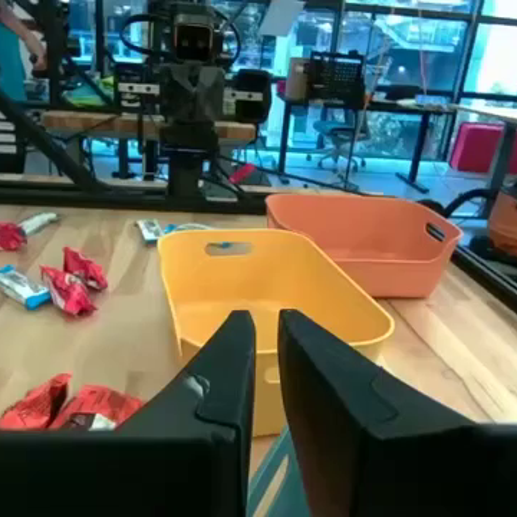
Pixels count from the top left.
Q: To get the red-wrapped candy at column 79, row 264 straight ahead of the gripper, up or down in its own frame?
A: Down.
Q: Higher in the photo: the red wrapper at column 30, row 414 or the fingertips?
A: The fingertips.
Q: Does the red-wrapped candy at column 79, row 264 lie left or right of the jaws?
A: Left.
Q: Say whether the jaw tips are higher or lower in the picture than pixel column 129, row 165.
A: Lower.
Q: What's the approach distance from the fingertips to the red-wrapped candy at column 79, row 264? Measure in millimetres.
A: 359 millimetres.
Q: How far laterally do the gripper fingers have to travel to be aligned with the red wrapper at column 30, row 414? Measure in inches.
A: Left 5.3 inches.
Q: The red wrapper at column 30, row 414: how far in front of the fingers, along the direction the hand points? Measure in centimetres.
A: 13.9 centimetres.
